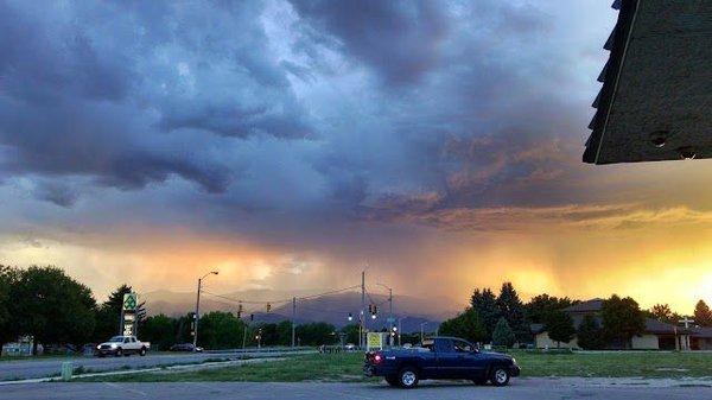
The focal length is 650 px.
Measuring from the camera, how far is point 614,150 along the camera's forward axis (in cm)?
1077

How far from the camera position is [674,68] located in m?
7.69

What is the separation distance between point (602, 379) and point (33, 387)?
68.2 ft

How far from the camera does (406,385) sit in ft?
71.5

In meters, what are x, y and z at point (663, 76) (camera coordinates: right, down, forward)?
(3.76, -1.51, 7.94)

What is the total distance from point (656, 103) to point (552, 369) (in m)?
26.8

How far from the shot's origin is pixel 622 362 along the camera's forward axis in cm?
4191

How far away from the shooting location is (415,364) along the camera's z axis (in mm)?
22094

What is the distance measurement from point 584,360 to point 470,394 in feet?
102

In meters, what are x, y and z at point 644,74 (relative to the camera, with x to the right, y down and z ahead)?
(3.46, -1.51, 7.80)

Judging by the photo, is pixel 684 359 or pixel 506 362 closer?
pixel 506 362

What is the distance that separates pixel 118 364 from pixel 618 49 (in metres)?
37.4

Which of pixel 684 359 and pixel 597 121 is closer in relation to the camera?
pixel 597 121

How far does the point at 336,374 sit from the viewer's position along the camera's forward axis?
94.1 feet

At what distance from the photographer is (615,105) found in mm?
8781

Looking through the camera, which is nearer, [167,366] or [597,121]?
[597,121]

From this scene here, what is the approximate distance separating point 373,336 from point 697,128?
130 ft

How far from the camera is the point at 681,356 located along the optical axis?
5622cm

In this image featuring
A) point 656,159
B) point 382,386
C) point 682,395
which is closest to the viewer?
point 656,159

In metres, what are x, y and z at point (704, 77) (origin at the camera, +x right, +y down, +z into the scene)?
(4.30, -1.51, 8.02)

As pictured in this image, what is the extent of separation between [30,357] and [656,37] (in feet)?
213

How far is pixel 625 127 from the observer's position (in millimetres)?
9734

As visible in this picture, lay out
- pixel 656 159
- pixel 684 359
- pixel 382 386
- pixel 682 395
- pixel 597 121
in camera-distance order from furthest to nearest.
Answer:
pixel 684 359 → pixel 382 386 → pixel 682 395 → pixel 656 159 → pixel 597 121
